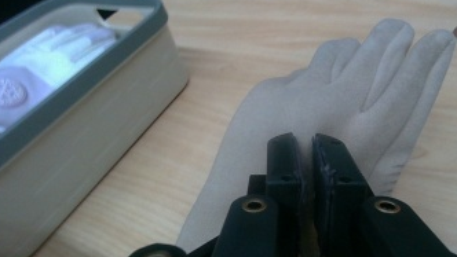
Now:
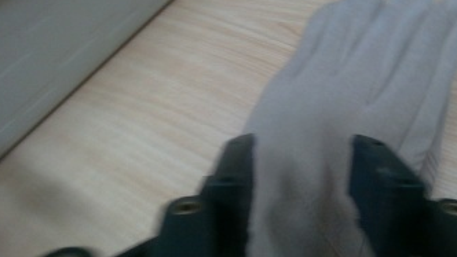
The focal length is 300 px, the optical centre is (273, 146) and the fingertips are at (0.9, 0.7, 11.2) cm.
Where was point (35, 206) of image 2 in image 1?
out of view
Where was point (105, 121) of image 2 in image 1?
[131, 203]
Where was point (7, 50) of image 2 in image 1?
[60, 156]
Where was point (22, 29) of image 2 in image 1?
[71, 139]
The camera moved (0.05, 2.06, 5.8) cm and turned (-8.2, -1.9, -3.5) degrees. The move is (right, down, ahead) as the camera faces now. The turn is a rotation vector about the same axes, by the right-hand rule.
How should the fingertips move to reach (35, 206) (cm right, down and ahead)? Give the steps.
In image 1: out of view, so can't triangulate
Depth by eye ≈ 17.1 cm
Right of the camera ≈ -13.7 cm
Down from the camera ≈ 3.5 cm
Offset = (right, down, depth) − fingertips = (-13.7, 3.5, 17.1) − (0.9, 0.7, 11.2) = (-14.6, 2.8, 5.9) cm
Between the fingers? no
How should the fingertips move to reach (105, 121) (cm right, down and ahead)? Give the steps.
In image 1: (131, 203)
Lens distortion: small
Corrected for the turn = (131, 203) rotated by (8.2, 1.9, 3.5) degrees = (143, 151)
Parallax in x = 143 − 105 = 38 px
Pixels from centre = 143 − 273 = -130 px
Depth = (focal length × move right − pixels from centre × move ahead) ÷ parallax = (300 × 0.05 − (-130) × 5.8) ÷ 38 = (15 − (-754)) ÷ 38 = 769 ÷ 38 = 20.2 cm
Right of the camera = (x − centre x) × depth ÷ focal length = (105 − 273) × 20.2 ÷ 300 = -11.3 cm
Down from the camera = (y − centre y) × depth ÷ focal length = (121 − 146) × 20.2 ÷ 300 = -1.7 cm
Offset = (right, down, depth) − fingertips = (-11.3, -1.7, 20.2) − (0.9, 0.7, 11.2) = (-12.2, -2.4, 9.0) cm
Between the fingers? no
